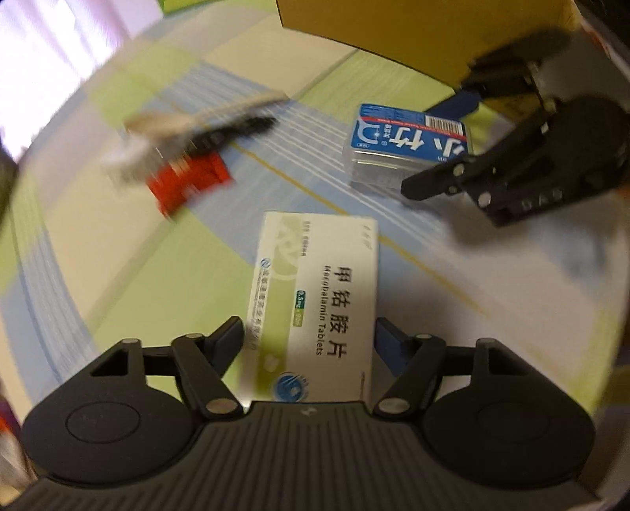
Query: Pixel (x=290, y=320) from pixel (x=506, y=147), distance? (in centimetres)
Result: 13.7
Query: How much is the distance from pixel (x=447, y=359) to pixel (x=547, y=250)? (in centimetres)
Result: 17.5
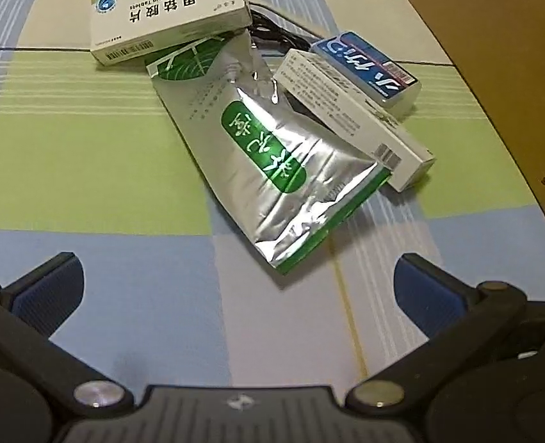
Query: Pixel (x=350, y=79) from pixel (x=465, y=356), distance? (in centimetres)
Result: 30.5
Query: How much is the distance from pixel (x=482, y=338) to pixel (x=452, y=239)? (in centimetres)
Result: 24.7
